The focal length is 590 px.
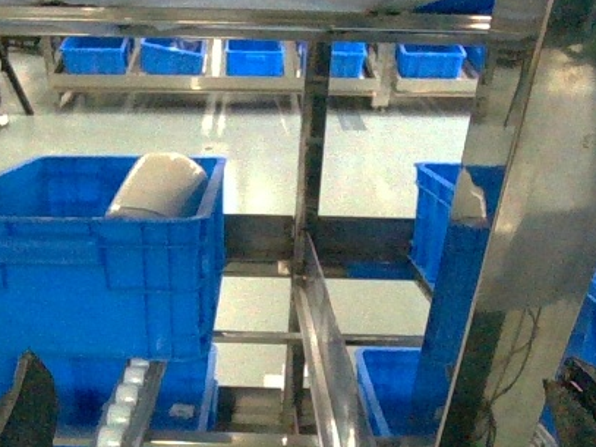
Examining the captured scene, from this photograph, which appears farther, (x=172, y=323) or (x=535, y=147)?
(x=172, y=323)

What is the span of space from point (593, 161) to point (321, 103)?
77.5 centimetres

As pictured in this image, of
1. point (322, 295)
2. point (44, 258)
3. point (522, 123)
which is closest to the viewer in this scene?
point (522, 123)

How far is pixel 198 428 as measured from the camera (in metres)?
0.84

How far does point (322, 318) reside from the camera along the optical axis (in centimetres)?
72.6

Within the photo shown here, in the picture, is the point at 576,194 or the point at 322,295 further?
the point at 322,295

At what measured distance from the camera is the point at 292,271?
98.8 centimetres

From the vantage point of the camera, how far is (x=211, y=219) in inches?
25.95

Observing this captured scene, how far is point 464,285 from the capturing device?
0.22m

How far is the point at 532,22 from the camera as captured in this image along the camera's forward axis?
6.87 inches

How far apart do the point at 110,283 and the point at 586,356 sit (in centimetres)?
44.9

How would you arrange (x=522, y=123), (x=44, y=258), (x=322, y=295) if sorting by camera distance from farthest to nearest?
(x=322, y=295) > (x=44, y=258) > (x=522, y=123)

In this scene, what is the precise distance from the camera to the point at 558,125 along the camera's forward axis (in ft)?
0.59

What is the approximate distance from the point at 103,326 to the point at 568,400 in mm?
588

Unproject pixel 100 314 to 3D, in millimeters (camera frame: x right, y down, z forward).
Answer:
(-212, 97, 615)

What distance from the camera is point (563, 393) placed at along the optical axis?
0.319 feet

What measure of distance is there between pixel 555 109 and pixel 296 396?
1.10 meters

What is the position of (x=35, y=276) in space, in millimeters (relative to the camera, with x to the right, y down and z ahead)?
(-274, 55, 598)

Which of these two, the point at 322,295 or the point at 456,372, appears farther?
the point at 322,295

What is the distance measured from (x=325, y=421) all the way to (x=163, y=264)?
22.8cm

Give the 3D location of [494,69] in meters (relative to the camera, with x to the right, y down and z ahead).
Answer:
(0.063, -0.049, 0.197)

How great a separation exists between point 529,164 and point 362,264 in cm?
85.3

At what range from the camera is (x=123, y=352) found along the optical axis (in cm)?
63.1
